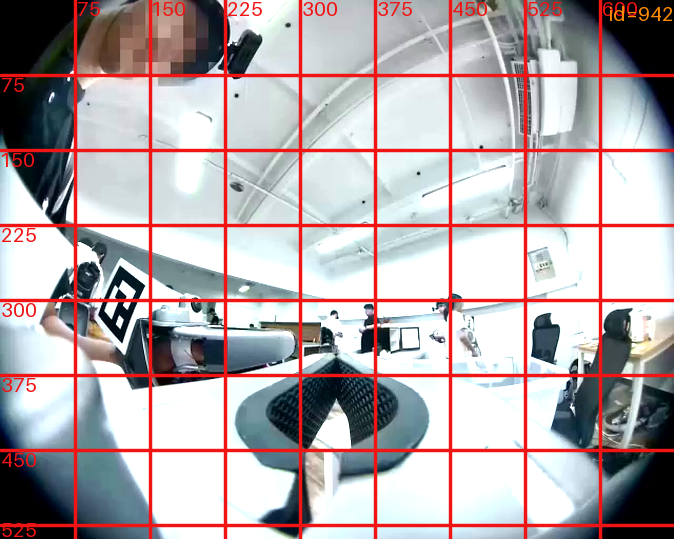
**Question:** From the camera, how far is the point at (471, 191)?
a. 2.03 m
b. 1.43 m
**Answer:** a.

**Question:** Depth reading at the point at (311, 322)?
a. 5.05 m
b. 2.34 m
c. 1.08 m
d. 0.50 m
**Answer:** a.

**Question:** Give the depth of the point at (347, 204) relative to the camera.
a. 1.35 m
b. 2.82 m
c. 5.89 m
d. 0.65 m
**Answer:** b.

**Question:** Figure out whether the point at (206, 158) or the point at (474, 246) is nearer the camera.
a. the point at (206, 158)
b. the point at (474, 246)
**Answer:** a.

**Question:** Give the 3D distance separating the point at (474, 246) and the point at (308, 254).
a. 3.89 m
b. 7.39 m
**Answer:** a.

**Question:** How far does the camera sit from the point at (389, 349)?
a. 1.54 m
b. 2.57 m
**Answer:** b.

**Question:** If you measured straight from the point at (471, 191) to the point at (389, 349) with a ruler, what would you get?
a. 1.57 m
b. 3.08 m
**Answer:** b.

